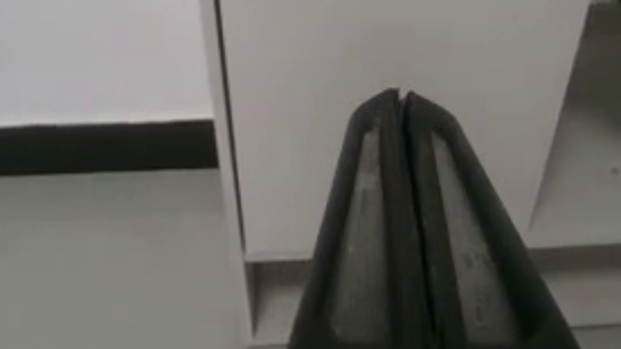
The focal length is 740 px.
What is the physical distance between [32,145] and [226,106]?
435 mm

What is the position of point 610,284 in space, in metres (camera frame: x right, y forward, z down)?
(0.292, 0.706, 0.107)

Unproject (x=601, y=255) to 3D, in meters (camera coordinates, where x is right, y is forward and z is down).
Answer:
(0.293, 0.728, 0.081)

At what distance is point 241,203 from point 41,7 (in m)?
0.331

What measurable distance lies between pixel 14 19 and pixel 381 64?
427mm

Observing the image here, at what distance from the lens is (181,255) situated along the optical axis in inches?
29.97

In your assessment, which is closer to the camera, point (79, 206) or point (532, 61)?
point (532, 61)

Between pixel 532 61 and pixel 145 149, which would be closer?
pixel 532 61

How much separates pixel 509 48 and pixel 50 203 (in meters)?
0.553

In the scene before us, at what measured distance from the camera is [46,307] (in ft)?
2.365

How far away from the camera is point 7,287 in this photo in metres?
0.738

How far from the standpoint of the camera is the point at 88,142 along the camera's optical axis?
81.4cm

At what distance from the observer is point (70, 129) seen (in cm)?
80.2

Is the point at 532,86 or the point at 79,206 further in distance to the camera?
the point at 79,206

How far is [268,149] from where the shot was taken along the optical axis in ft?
1.620

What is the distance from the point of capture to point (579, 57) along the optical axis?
772 millimetres

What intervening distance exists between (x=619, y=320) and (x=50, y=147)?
617mm

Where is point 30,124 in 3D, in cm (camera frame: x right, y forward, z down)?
(-30.1, 79.8, -5.4)

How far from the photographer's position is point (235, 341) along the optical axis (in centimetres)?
69.2

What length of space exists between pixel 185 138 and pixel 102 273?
169 mm

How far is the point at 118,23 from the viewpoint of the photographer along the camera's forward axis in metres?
0.723
